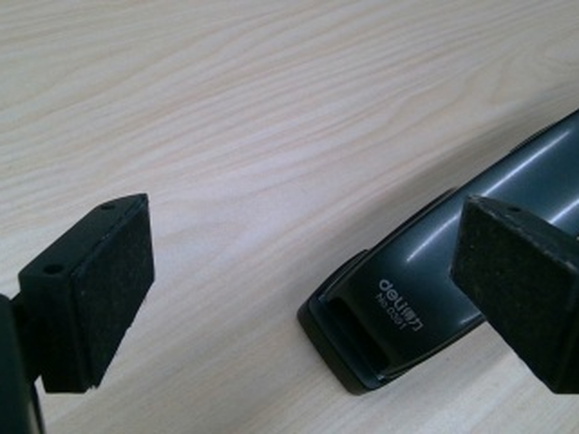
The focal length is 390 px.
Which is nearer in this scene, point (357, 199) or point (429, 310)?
point (429, 310)

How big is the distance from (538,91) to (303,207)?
21.6 cm

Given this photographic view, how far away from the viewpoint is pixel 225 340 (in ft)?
0.55

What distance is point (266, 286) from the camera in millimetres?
182

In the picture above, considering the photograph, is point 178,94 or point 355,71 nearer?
point 178,94

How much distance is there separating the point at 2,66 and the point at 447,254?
242mm

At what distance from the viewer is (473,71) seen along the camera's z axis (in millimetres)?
288

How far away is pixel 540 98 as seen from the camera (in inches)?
11.41

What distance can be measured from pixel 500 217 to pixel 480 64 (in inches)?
10.02

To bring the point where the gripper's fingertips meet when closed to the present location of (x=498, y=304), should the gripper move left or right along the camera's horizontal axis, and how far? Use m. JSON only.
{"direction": "right", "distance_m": 0.040}

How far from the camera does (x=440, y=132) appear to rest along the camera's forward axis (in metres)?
0.25

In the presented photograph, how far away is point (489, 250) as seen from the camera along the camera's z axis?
90mm

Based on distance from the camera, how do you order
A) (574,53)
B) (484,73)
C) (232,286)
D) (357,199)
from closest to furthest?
(232,286) < (357,199) < (484,73) < (574,53)

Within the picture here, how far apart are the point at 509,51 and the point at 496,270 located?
292mm

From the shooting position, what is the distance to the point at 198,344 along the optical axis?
0.16 m

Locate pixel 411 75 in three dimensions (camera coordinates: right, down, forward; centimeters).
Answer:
(8.4, -9.8, 27.2)

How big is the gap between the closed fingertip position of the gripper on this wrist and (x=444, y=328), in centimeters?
6.0

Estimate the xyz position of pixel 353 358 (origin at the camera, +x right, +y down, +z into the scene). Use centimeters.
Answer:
(2.6, 5.7, 15.8)

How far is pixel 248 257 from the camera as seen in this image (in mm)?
186

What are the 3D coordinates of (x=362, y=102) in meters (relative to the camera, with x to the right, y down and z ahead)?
(0.046, -0.073, 0.250)

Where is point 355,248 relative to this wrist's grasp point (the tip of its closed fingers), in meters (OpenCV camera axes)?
(0.027, 0.010, 0.087)

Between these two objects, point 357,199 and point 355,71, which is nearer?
point 357,199

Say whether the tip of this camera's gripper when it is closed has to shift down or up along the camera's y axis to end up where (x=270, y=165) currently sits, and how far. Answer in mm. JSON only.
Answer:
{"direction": "up", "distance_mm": 34}

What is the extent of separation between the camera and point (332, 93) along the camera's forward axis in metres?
0.25

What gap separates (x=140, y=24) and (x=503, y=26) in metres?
0.28

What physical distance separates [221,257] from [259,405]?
6.6 centimetres

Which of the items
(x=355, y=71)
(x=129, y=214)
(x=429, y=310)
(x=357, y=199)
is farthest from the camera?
(x=355, y=71)
